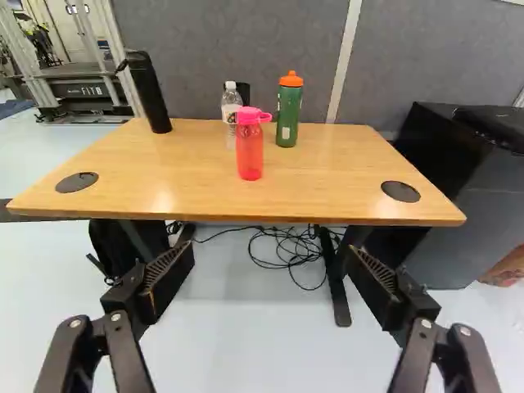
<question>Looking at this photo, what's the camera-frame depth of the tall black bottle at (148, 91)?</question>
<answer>64.3 centimeters</answer>
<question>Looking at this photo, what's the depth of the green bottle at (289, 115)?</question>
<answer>60.9 centimeters</answer>
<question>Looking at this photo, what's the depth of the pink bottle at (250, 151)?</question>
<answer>47.0 centimeters</answer>
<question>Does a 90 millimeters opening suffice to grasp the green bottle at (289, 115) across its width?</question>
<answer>yes</answer>
